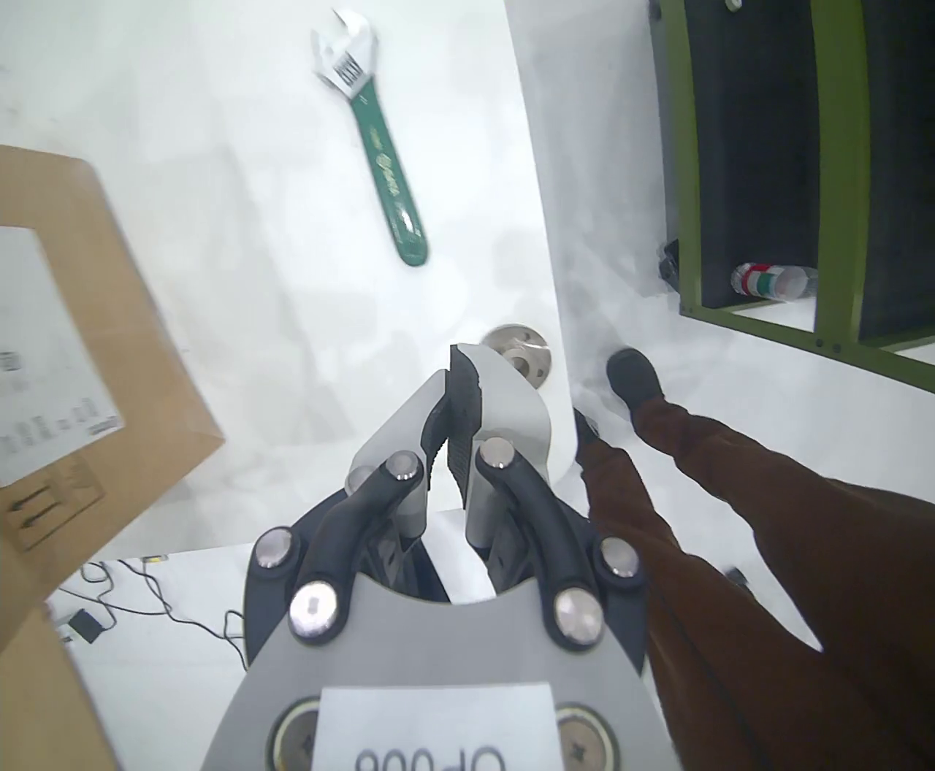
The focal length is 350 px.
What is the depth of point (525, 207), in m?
0.228
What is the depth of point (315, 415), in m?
0.288
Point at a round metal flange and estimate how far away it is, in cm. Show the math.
Pixel: (519, 353)
Endpoints: (497, 327), (549, 371)
Size in the image = √((549 − 497)² + (371 − 327)²) = 68 px
Physical size ≈ 4.9 cm
Depth = focal length × physical size ÷ size in the image = 350 × 4.9 ÷ 68 = 25.2 cm
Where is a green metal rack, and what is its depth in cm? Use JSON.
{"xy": [732, 182], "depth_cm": 63.6}
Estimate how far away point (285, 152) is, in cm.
22.4
